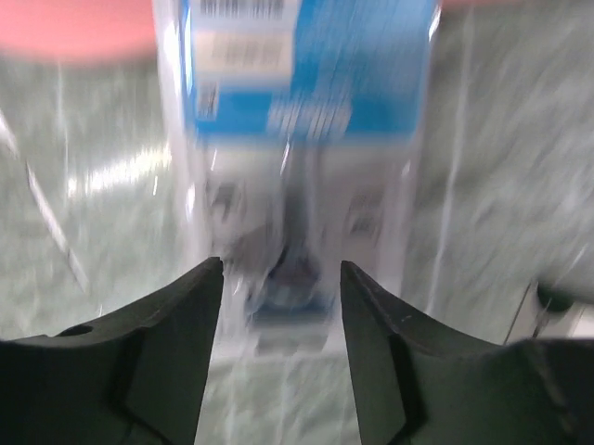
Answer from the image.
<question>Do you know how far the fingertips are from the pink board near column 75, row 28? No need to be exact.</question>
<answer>12 cm</answer>
